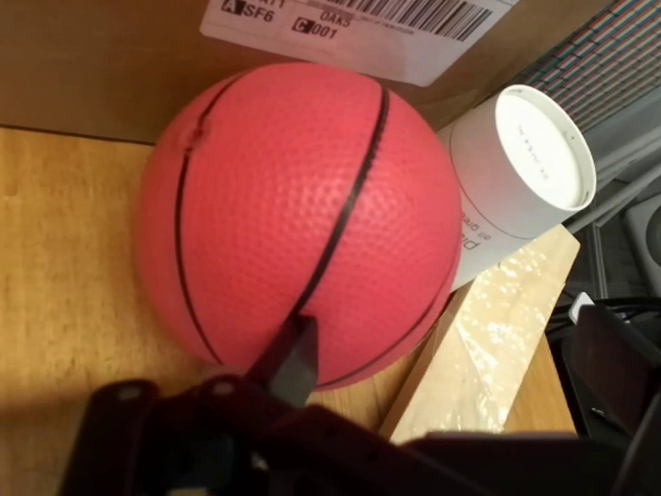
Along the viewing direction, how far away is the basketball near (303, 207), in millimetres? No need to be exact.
141 mm.

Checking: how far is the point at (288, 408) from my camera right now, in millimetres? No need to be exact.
99 mm.

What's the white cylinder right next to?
the red ball

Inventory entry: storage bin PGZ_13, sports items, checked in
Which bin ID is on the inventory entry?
PGZ_13

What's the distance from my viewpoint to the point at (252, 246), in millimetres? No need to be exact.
142 mm.

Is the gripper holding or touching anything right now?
It isn't holding anything, but a dark finger is right up against or just in front of the red ball.

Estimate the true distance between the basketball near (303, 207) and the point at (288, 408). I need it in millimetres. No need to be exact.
60 mm.

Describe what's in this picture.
A wrist camera view of a red ball with black lines on a wooden surface, with a cardboard box behind it, a white cylinder and a pale wood block beside it, and dark gripper parts in the foreground.

